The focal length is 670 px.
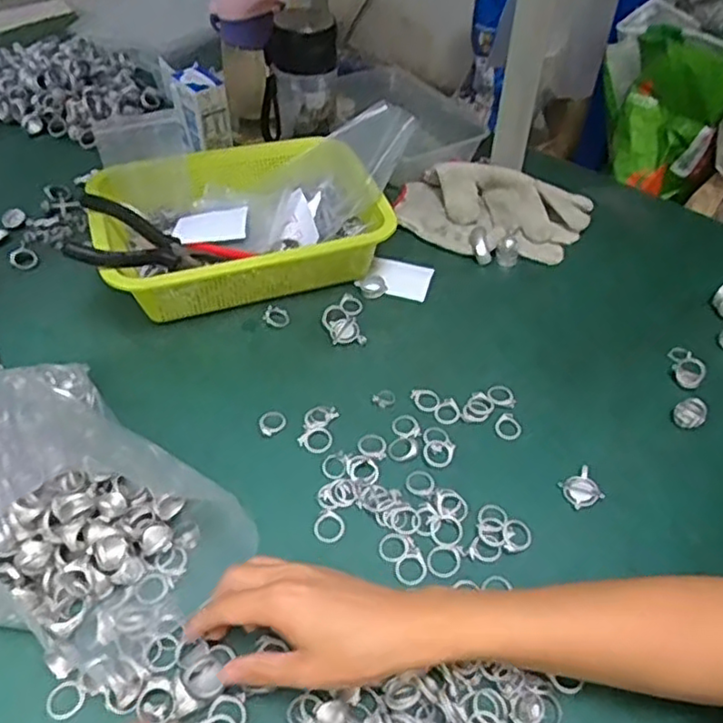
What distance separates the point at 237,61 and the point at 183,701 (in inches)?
27.41

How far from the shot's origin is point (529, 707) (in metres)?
0.39

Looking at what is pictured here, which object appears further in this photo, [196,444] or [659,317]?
[659,317]

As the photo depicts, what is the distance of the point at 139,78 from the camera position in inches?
37.68

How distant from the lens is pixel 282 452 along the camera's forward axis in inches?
21.13

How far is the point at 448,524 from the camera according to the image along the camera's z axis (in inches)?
19.11

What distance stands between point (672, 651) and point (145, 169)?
2.066 ft

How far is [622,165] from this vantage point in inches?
63.66

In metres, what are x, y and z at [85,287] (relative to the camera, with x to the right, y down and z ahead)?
(-0.271, -0.073, 0.680)

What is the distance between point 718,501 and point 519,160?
19.15 inches

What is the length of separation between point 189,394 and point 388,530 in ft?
0.69

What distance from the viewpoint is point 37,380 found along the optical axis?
556 mm

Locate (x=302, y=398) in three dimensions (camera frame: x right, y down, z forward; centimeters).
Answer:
(-4.9, 3.1, 57.4)

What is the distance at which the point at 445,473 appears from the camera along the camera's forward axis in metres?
0.52

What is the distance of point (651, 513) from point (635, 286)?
301 millimetres

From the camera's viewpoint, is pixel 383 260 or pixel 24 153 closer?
pixel 383 260

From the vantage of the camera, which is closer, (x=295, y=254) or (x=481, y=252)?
(x=295, y=254)

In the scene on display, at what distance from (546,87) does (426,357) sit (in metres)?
1.70

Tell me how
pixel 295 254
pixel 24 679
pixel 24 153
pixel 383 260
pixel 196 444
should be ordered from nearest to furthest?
pixel 24 679, pixel 196 444, pixel 295 254, pixel 383 260, pixel 24 153

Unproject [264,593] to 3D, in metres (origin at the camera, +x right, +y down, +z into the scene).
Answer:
(-0.053, 0.129, 0.375)

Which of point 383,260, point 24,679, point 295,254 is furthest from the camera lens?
point 383,260

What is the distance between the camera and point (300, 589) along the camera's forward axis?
0.37 meters

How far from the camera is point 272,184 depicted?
2.398ft
